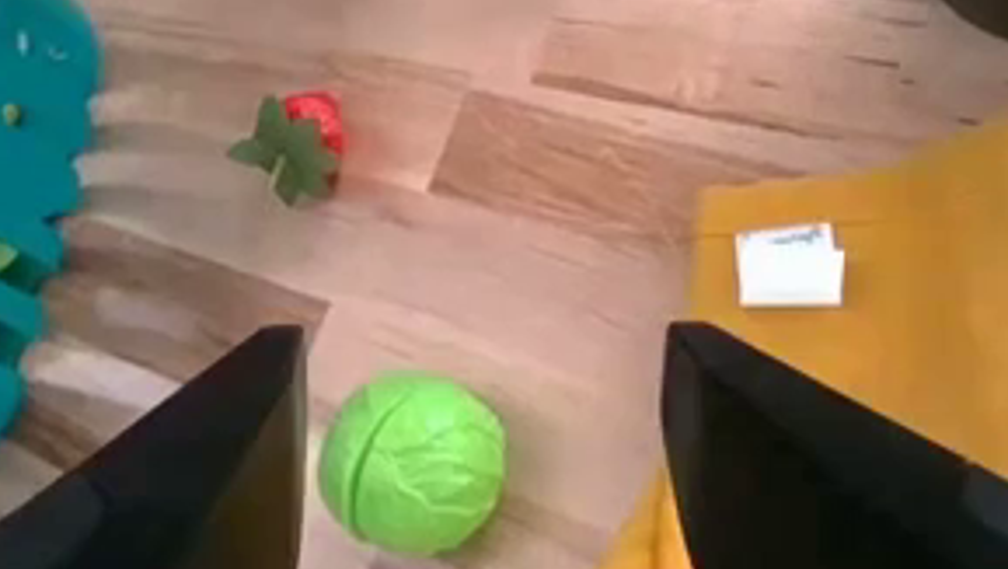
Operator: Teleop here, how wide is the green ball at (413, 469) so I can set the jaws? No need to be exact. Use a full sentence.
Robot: For the green ball at (413, 469), the width is 5 cm.
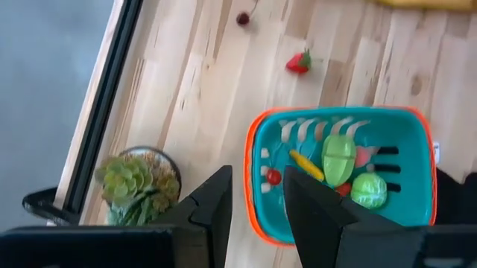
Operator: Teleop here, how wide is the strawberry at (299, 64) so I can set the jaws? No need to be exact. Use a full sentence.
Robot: For the strawberry at (299, 64), the width is 4 cm.
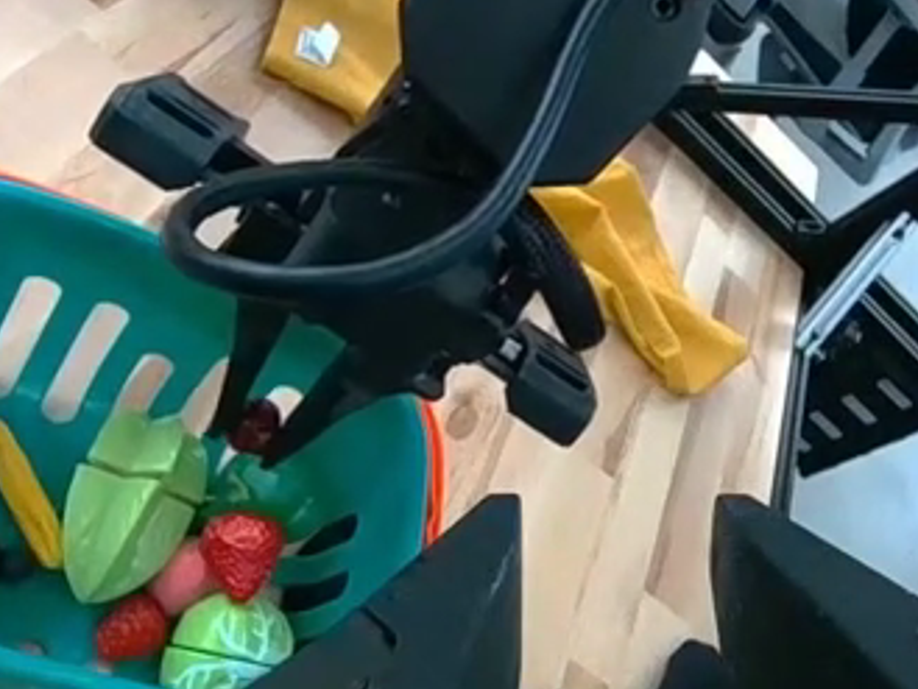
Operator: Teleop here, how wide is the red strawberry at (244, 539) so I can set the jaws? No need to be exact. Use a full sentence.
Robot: For the red strawberry at (244, 539), the width is 3 cm.
